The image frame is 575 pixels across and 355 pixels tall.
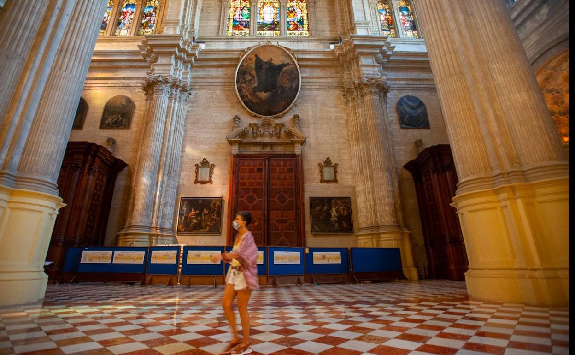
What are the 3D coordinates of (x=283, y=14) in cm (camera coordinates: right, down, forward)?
(-25, -919, 1556)

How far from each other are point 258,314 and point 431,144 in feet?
37.8

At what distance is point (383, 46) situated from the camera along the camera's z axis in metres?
12.9

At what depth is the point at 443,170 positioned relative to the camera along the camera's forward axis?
31.9 feet

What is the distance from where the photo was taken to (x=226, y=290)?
2264 millimetres

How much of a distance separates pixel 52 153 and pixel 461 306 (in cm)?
729

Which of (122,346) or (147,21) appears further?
(147,21)

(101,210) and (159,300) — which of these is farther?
(101,210)

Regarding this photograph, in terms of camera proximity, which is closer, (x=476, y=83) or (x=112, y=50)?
(x=476, y=83)

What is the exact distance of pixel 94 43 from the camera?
21.1 feet

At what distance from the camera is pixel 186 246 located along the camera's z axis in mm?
8133

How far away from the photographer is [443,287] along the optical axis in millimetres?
6789

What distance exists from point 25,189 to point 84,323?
2.78 meters

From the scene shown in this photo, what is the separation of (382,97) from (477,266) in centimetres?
951

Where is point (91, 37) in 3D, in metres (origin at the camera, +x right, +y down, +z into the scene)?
(-4.42, -3.16, 6.26)

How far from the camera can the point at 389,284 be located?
807 centimetres

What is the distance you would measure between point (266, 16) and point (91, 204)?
1301cm

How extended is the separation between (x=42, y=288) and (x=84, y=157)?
20.8 feet

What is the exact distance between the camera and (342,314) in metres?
3.71

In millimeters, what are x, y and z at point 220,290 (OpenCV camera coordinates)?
(-1710, 2854, 7008)

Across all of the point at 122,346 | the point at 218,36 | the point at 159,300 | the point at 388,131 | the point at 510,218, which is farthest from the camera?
the point at 218,36

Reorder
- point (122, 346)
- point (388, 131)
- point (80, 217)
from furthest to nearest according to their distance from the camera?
point (388, 131) → point (80, 217) → point (122, 346)

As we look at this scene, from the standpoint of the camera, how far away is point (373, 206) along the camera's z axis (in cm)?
1096
